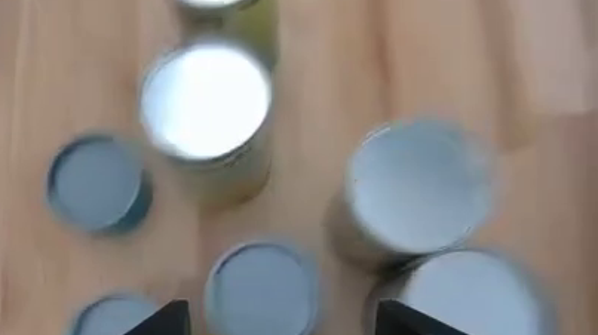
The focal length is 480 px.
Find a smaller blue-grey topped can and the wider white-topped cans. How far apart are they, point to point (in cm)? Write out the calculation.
Smaller blue-grey topped can: at (261, 295), depth: about 26.7 cm
Wider white-topped cans: at (205, 101), depth: about 24.1 cm
Gap in the image plane: about 10.5 cm
Depth gap = 26.7 - 24.1 = 2.6 cm
Distance = sqrt(gap in the image plane^2 + depth gap^2) = sqrt(10.5^2 + 2.6^2) = 10.8 cm
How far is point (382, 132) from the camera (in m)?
0.233
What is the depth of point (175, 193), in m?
0.335
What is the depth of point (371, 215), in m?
0.226
